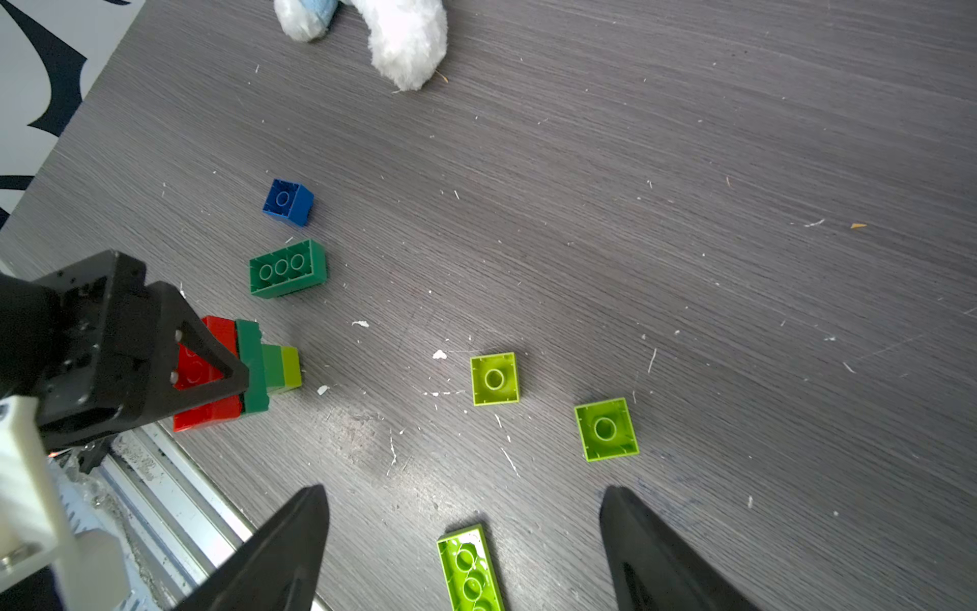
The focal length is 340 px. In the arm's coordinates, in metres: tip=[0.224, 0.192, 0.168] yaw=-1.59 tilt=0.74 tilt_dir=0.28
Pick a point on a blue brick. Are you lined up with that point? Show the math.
Blue brick: pixel (287, 202)
Going straight down, the gripper lands at: (530, 440)
Error right in the image ≈ -0.209 m
Error up in the image ≈ 0.185 m
Image right, in the arm's axes = (cos(yaw), sin(yaw)) = (cos(-1.59), sin(-1.59)) = (-0.019, -1.000)
Image up, in the arm's axes = (-sin(yaw), cos(yaw)) = (1.000, -0.019)
Move = error right × image right + error up × image up = -0.209 × (-0.019, -1.000) + 0.185 × (1.000, -0.019) = (0.189, 0.205) m
Goal = tip + move = (0.224, 0.192) + (0.189, 0.205) = (0.413, 0.397) m
Distance to move = √(0.189² + 0.205²) = 0.279 m
Lined up (within 0.02 m)? 0.279 ≥ 0.02, so no
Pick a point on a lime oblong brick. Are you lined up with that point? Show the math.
Lime oblong brick: pixel (471, 572)
Going straight down, the gripper lands at: (530, 440)
Error right in the image ≈ -0.040 m
Error up in the image ≈ -0.079 m
Image right, in the arm's axes = (cos(yaw), sin(yaw)) = (cos(-1.59), sin(-1.59)) = (-0.019, -1.000)
Image up, in the arm's axes = (-sin(yaw), cos(yaw)) = (1.000, -0.019)
Move = error right × image right + error up × image up = -0.040 × (-0.019, -1.000) + (-0.079) × (1.000, -0.019) = (-0.078, 0.042) m
Goal = tip + move = (0.224, 0.192) + (-0.078, 0.042) = (0.146, 0.234) m
Distance to move = √((-0.078)² + 0.042²) = 0.089 m
Lined up (within 0.02 m)? 0.089 ≥ 0.02, so no
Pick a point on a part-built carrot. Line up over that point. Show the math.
Part-built carrot: pixel (254, 365)
Going straight down, the gripper lands at: (530, 440)
Error right in the image ≈ -0.187 m
Error up in the image ≈ 0.046 m
Image right, in the arm's axes = (cos(yaw), sin(yaw)) = (cos(-1.59), sin(-1.59)) = (-0.019, -1.000)
Image up, in the arm's axes = (-sin(yaw), cos(yaw)) = (1.000, -0.019)
Move = error right × image right + error up × image up = -0.187 × (-0.019, -1.000) + 0.046 × (1.000, -0.019) = (0.050, 0.186) m
Goal = tip + move = (0.224, 0.192) + (0.050, 0.186) = (0.274, 0.378) m
Distance to move = √(0.050² + 0.186²) = 0.193 m
Already lined up (within 0.02 m)? 0.193 ≥ 0.02, so no
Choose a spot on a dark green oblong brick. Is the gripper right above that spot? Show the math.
Dark green oblong brick: pixel (287, 268)
Going straight down, the gripper lands at: (530, 440)
Error right in the image ≈ -0.201 m
Error up in the image ≈ 0.127 m
Image right, in the arm's axes = (cos(yaw), sin(yaw)) = (cos(-1.59), sin(-1.59)) = (-0.019, -1.000)
Image up, in the arm's axes = (-sin(yaw), cos(yaw)) = (1.000, -0.019)
Move = error right × image right + error up × image up = -0.201 × (-0.019, -1.000) + 0.127 × (1.000, -0.019) = (0.131, 0.199) m
Goal = tip + move = (0.224, 0.192) + (0.131, 0.199) = (0.355, 0.391) m
Distance to move = √(0.131² + 0.199²) = 0.238 m
Lined up (within 0.02 m)? 0.238 ≥ 0.02, so no
